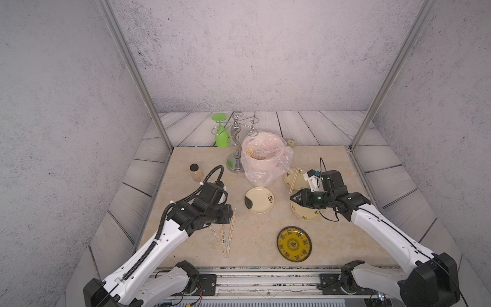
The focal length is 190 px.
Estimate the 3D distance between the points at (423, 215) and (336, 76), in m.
0.707
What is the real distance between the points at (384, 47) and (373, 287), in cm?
93.2
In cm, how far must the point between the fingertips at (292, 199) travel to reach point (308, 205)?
10.8
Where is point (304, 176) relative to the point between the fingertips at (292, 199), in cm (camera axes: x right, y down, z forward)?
4.2, -9.6, -2.8
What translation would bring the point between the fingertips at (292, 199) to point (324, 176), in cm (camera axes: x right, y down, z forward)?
7.1, -10.7, -15.9
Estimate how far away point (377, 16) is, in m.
0.754
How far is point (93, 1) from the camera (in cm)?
68.4
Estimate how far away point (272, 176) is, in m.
0.881
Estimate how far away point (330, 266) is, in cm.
81.2
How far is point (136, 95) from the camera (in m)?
0.931
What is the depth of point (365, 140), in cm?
115.8
